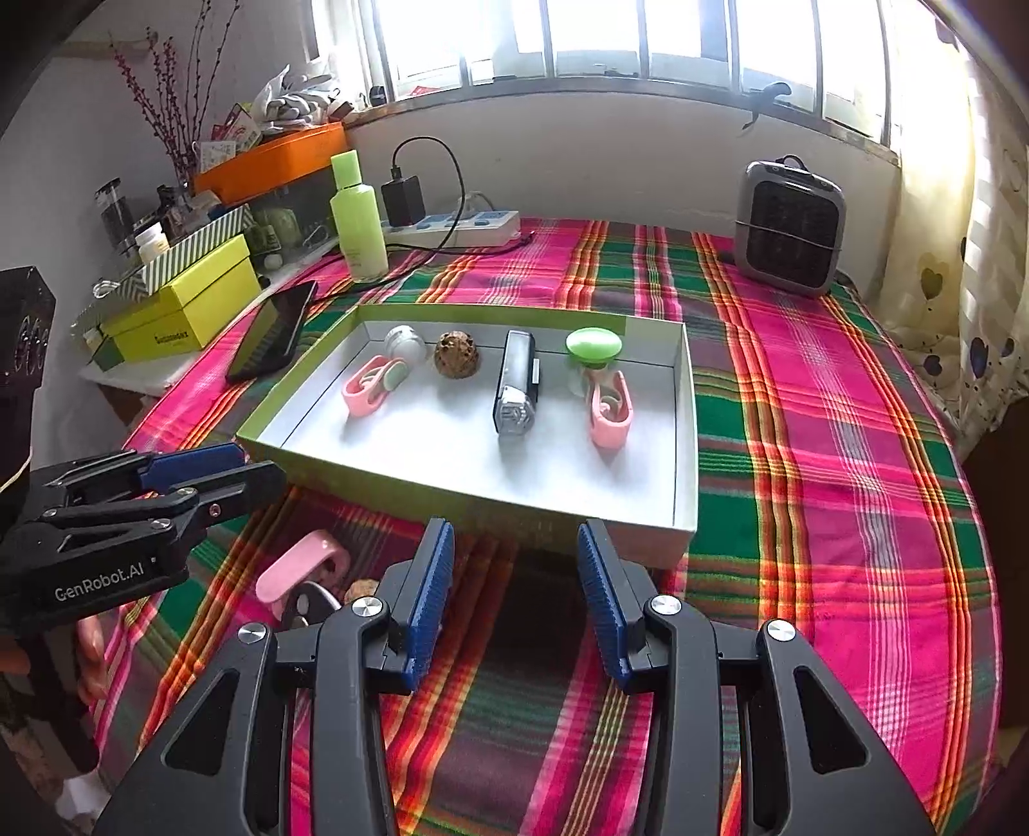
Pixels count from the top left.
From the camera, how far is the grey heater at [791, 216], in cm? 27cm
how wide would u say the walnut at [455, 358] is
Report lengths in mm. 29mm
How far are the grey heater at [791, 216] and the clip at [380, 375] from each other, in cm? 40cm
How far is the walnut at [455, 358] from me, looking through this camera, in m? 0.24m
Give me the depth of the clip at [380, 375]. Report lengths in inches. 10in
